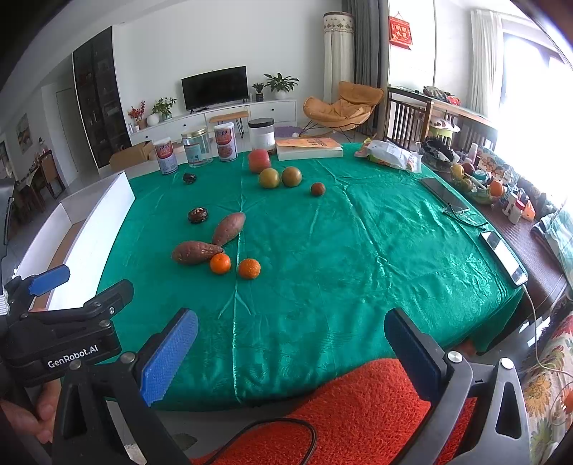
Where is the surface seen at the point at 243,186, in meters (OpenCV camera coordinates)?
(-0.115, -0.147, 0.524)

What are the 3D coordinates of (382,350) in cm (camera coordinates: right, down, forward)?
(11.6, 13.0, 23.6)

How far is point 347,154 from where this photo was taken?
65.9 centimetres

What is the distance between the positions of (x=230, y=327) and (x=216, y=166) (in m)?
0.53

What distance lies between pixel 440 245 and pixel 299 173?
34.7 cm

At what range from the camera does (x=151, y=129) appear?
2193mm

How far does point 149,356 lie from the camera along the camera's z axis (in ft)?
0.21

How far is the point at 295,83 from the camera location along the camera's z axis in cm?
231.8

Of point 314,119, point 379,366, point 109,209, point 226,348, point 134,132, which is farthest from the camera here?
point 134,132

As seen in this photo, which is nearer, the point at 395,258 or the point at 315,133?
the point at 395,258

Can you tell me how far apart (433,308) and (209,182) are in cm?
57.8

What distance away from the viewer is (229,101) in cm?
233.5

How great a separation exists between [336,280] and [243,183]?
13.90 inches

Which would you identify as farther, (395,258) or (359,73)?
(359,73)

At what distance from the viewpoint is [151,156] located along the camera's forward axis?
2.23m

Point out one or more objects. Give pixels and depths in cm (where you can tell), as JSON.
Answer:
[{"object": "cable", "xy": [533, 316]}, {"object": "orange cushion", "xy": [358, 411], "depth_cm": 15.4}]

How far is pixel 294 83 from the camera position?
2290mm

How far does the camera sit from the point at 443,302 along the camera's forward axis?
0.896 ft
